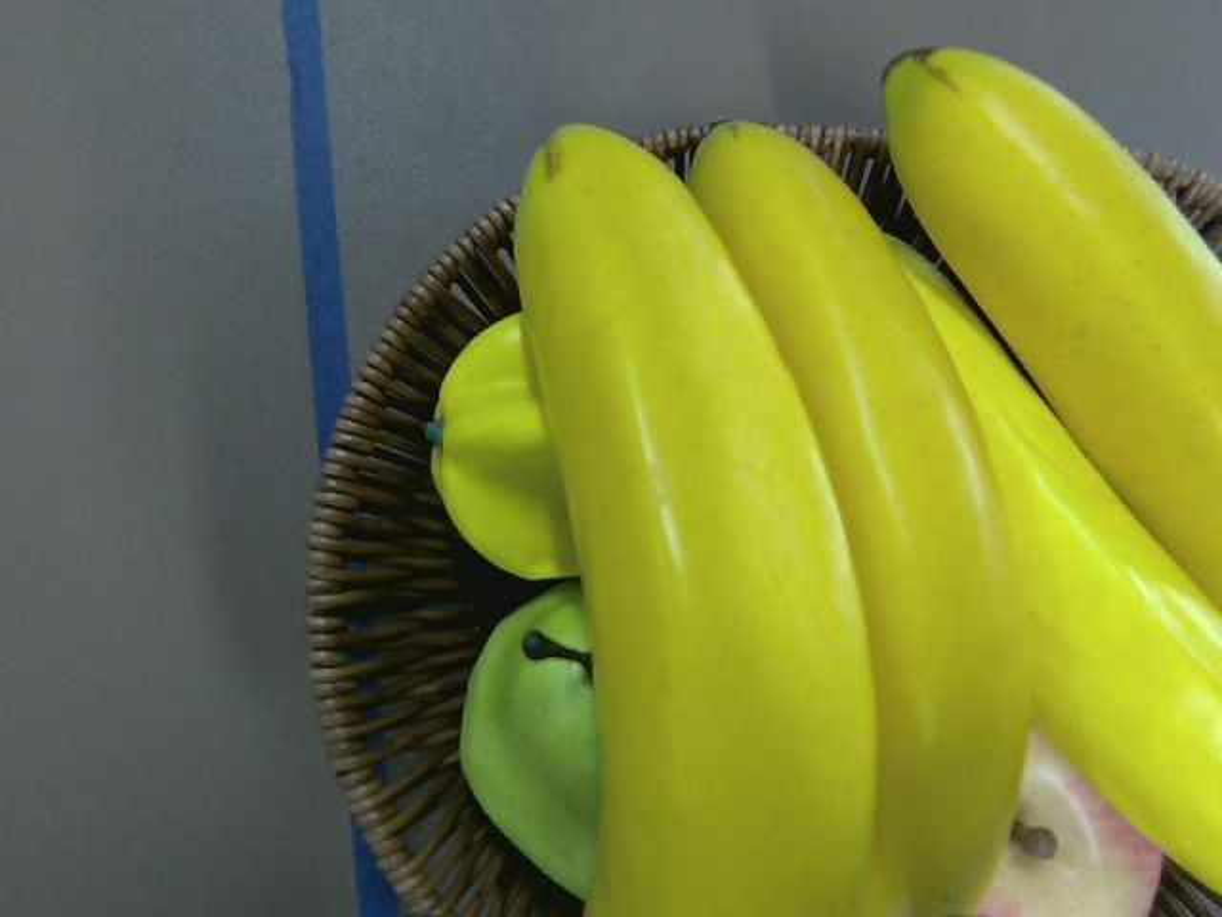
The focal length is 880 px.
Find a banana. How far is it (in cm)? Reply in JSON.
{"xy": [728, 629], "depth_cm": 12.7}
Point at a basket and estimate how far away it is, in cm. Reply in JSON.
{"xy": [405, 602], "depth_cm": 21.4}
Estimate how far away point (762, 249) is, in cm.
16.4
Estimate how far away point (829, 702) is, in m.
0.13
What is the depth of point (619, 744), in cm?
13.4
